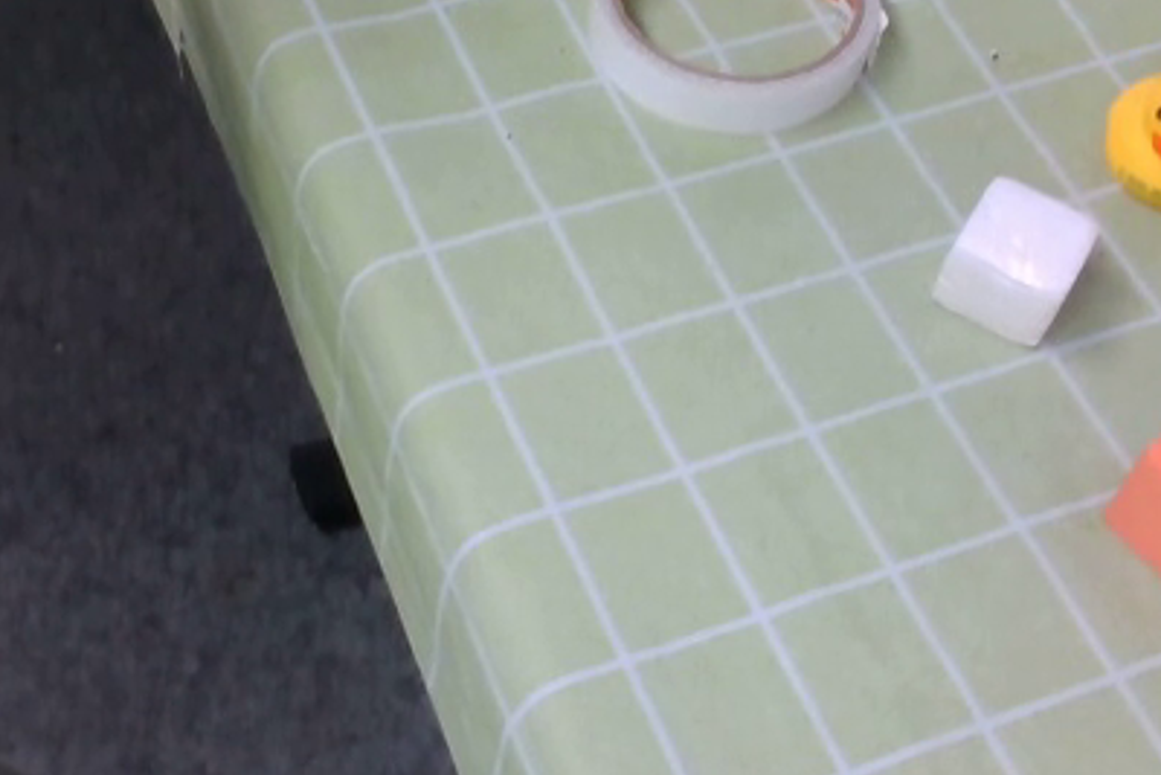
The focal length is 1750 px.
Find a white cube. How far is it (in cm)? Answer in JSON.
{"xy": [1020, 253], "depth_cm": 50.9}
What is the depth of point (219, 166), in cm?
141.4
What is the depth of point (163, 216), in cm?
139.1
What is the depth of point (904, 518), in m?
0.492
